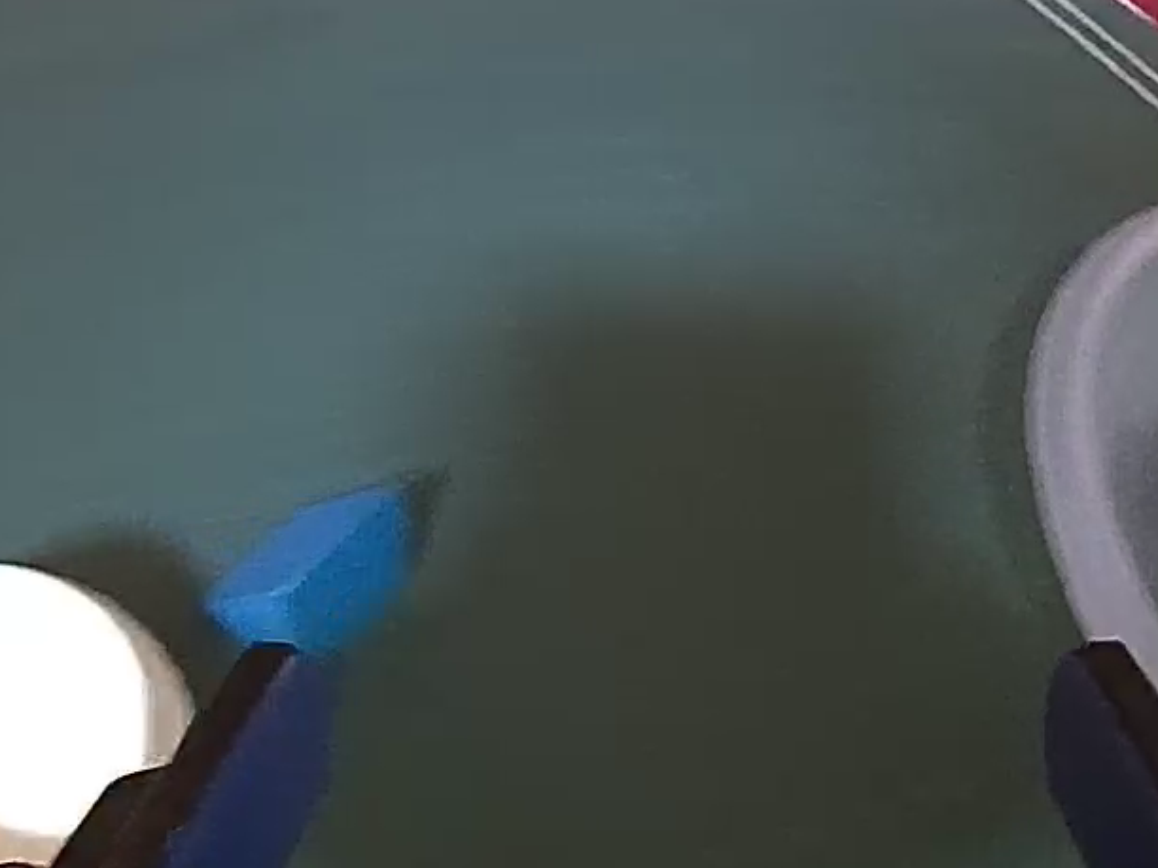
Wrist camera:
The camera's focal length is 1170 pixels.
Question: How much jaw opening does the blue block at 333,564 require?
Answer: 2.3 cm

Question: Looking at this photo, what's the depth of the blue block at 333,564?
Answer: 18.1 cm

